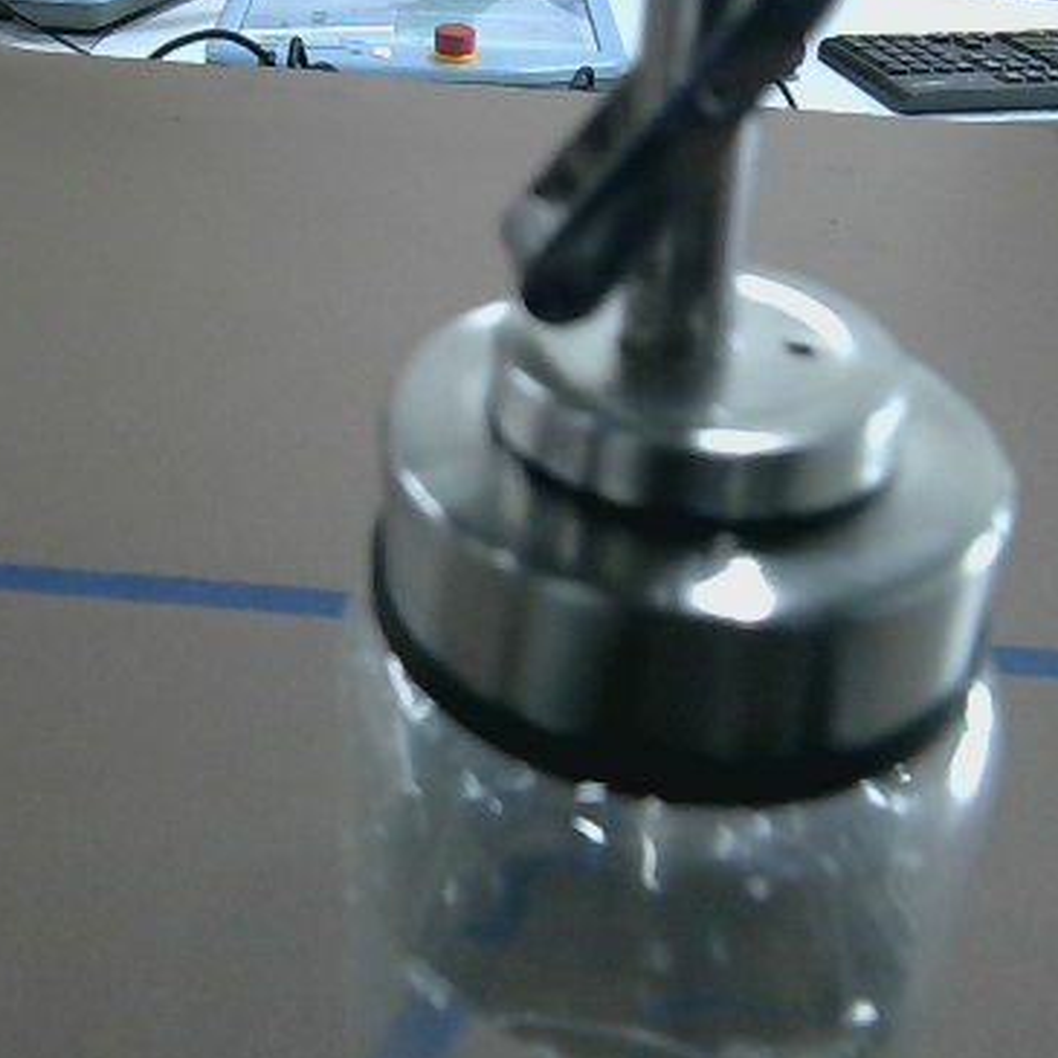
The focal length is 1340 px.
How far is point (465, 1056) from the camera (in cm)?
11.7
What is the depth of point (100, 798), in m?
0.282
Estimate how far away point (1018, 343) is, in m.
0.478
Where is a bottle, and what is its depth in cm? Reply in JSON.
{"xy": [676, 729], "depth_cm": 9.5}
